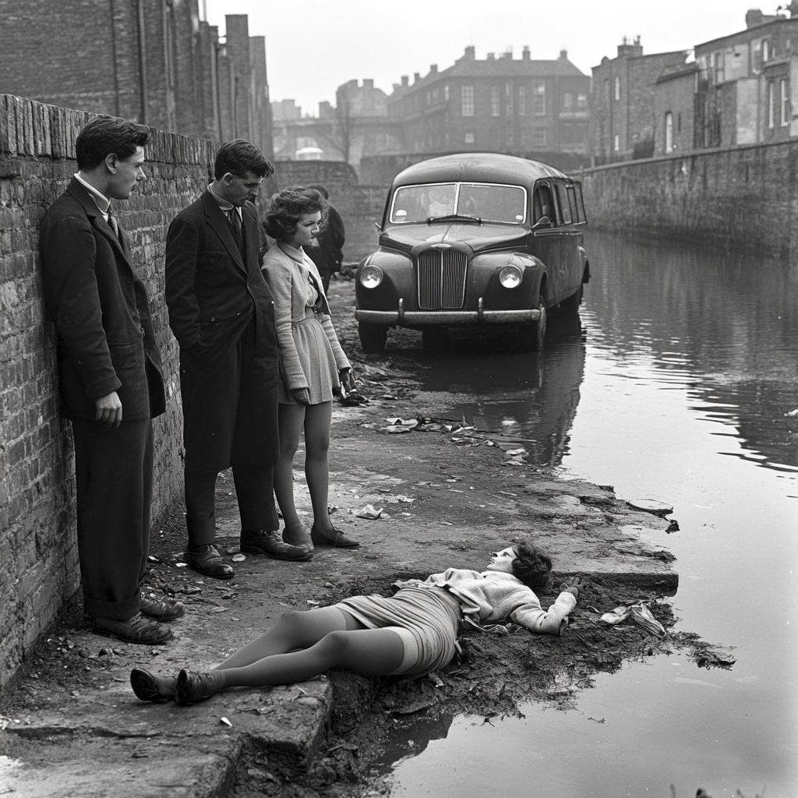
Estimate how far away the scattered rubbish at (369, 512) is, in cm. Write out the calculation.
Opposite edges: (353, 511), (381, 515)
Physical size ≈ 16.3 cm
Size in pixels = √((381 − 353)² + (515 − 511)²) = 28 px
Focal length ≈ 1080 px
Depth = focal length × physical size / size in pixels = 1080 × 16.3 / 28 = 628.7 cm
